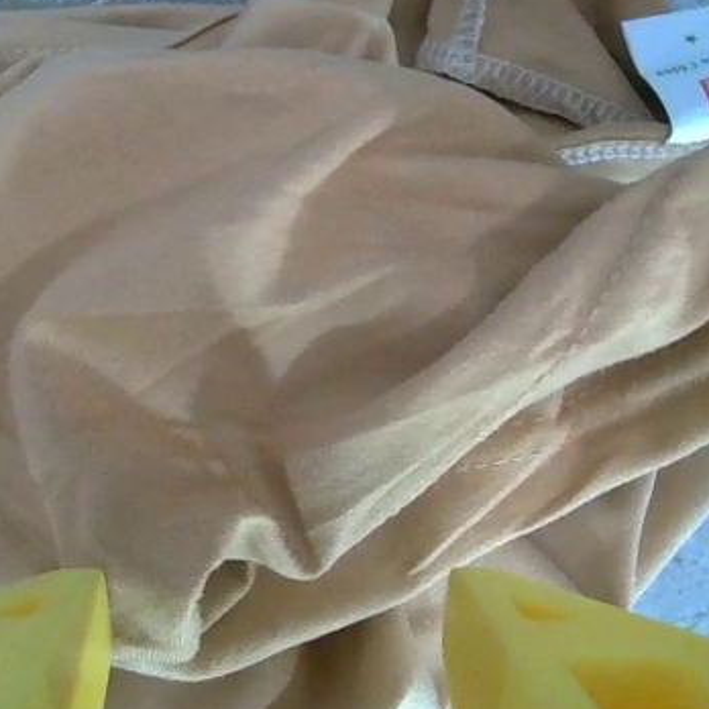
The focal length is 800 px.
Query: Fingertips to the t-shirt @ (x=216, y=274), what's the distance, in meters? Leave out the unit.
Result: 0.046
